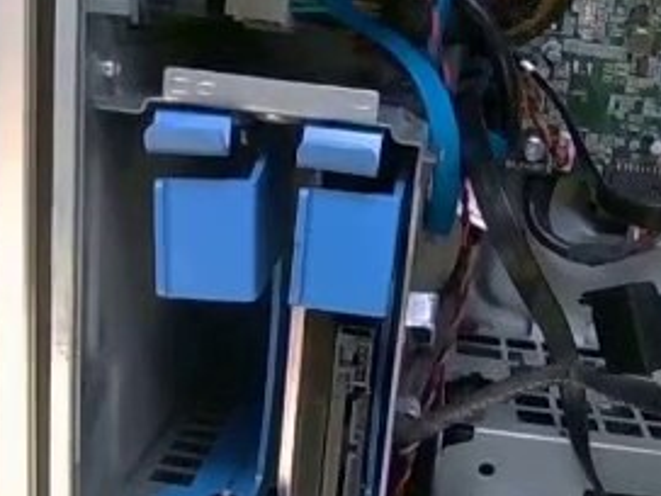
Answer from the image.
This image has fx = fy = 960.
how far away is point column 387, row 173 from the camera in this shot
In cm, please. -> Relative to the camera, point column 387, row 173 sits at a depth of 20.3 centimeters.
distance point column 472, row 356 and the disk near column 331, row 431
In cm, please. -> As the crow flies, point column 472, row 356 to the disk near column 331, row 431 is 11.2 centimeters.
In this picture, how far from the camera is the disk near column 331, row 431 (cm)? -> Seen from the camera, the disk near column 331, row 431 lies at a depth of 21.8 centimeters.
